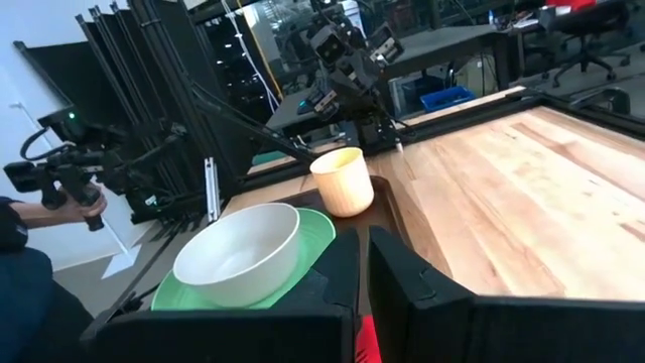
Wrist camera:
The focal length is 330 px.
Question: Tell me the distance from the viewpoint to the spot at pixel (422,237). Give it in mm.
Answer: About 433 mm.

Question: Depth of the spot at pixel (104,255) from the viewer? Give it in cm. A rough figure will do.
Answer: About 274 cm.

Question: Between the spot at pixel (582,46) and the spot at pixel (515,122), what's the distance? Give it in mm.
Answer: About 3691 mm.

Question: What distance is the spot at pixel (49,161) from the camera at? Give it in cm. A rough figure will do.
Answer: About 64 cm.

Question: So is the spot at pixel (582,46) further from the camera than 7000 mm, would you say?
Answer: No.

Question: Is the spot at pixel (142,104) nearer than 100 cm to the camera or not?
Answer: No.

